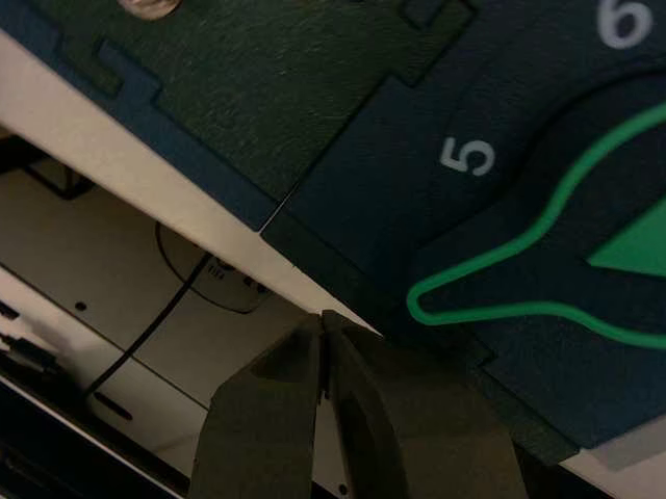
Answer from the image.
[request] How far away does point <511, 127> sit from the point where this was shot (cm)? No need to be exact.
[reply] 9 cm
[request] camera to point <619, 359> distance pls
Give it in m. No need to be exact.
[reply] 0.10 m
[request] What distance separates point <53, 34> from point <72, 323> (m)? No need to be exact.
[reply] 0.34 m
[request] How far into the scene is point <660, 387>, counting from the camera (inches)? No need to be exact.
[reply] 4 in
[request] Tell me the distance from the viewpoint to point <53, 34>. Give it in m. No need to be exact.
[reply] 0.10 m
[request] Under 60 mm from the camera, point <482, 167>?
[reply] no
